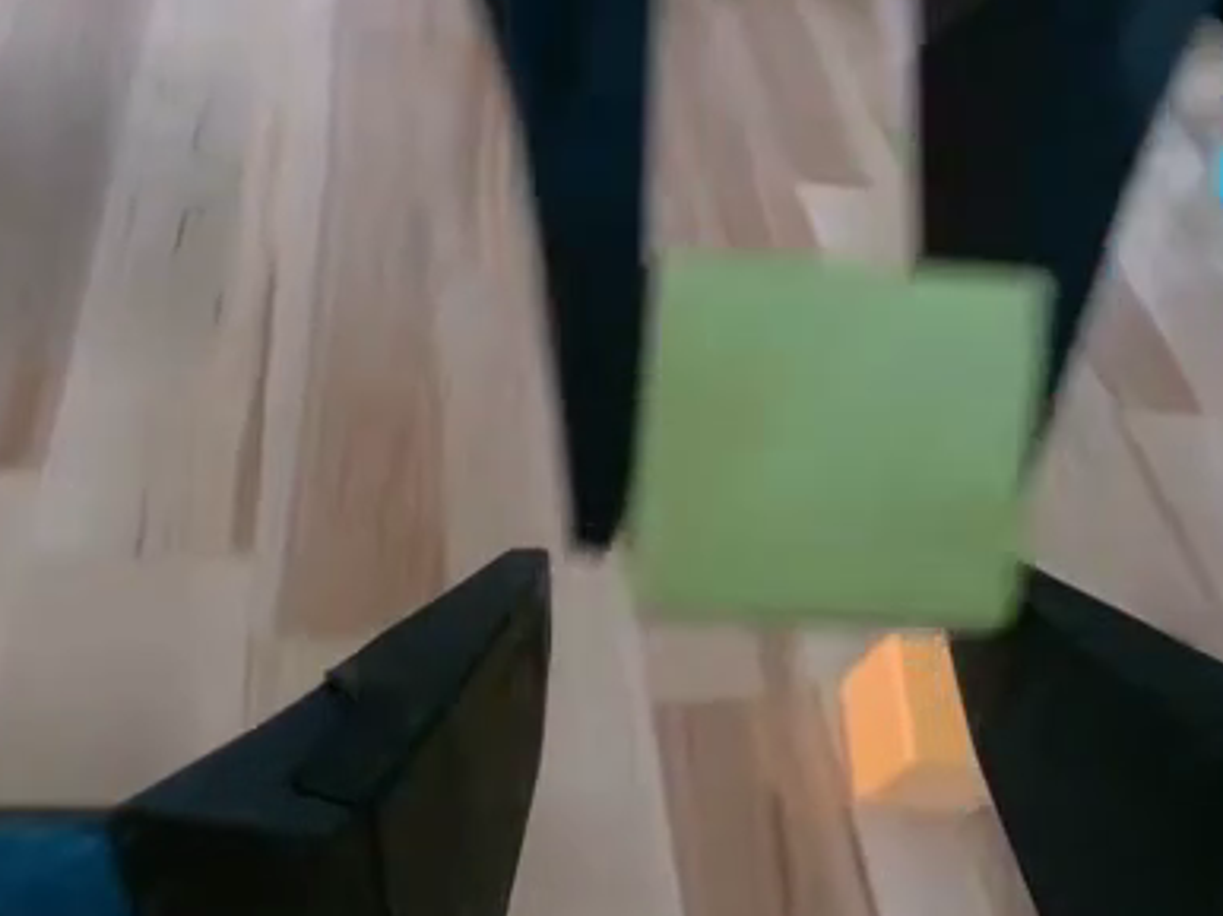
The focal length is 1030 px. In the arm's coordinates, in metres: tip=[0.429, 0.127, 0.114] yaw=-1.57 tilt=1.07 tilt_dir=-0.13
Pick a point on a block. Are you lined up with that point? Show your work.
Block: pixel (838, 445)
Spot straight below the gripper: (764, 600)
Offset right in the image ≈ -0.005 m, ignoring height (the point only appears right of the landing spot because of the viewpoint)
Offset up in the image ≈ -0.004 m
Image right, in the arm's axes = (cos(yaw), sin(yaw)) = (cos(-1.57), sin(-1.57)) = (0.001, -1.000)
Image up, in the arm's axes = (-sin(yaw), cos(yaw)) = (1.000, 0.001)
Move = offset right · image right + offset up · image up = -0.005 · (0.001, -1.000) + (-0.004) · (1.000, 0.001) = (-0.004, 0.005) m
Goal = tip + move = (0.429, 0.127) + (-0.004, 0.005) = (0.425, 0.132) m
Distance to move = √((-0.004)² + 0.005²) = 0.006 m
Lined up (within 0.02 m)? 0.006 < 0.02, so yes
